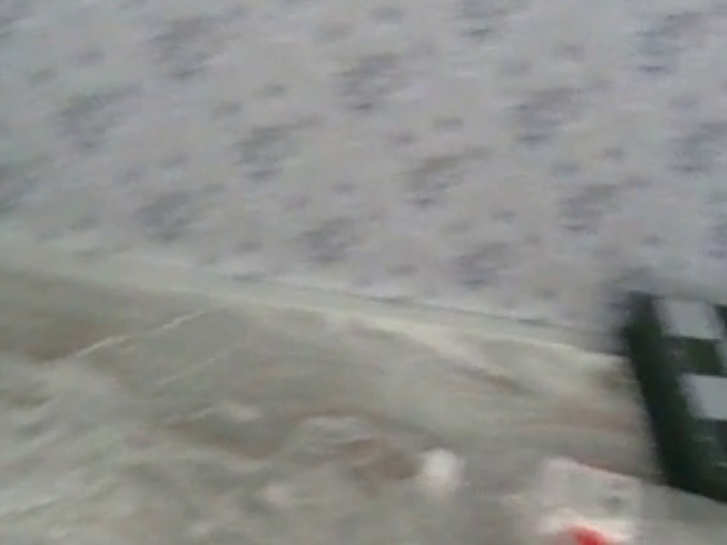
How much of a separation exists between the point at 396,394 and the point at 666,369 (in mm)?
193

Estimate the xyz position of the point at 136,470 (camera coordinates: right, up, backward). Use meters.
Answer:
(-0.135, -0.117, -0.562)

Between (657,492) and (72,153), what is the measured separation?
434mm

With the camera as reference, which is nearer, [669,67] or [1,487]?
[1,487]

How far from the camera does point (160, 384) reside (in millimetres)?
616

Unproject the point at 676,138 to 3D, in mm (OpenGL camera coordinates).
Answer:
(210, 89, -660)

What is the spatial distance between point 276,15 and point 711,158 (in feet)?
1.010

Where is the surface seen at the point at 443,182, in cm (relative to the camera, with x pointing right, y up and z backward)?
(5.5, 6.0, -67.8)

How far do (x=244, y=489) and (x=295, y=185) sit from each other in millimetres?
220

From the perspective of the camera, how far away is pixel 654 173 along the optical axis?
678mm

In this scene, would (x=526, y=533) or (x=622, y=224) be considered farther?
(x=622, y=224)

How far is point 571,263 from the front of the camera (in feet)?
2.396

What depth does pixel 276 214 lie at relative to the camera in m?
0.694

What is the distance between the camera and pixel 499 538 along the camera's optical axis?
55.6 centimetres

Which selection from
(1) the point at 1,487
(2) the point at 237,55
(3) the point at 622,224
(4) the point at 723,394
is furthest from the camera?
(3) the point at 622,224

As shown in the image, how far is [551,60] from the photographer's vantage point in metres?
0.620

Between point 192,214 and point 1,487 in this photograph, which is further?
point 192,214

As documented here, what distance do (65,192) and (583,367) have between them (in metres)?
0.390

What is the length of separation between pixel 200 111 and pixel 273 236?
0.110m

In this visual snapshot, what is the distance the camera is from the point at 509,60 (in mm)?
619

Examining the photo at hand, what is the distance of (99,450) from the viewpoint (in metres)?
0.568

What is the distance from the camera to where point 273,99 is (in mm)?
634

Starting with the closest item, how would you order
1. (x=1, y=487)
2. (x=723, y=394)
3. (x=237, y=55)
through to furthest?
(x=1, y=487)
(x=237, y=55)
(x=723, y=394)
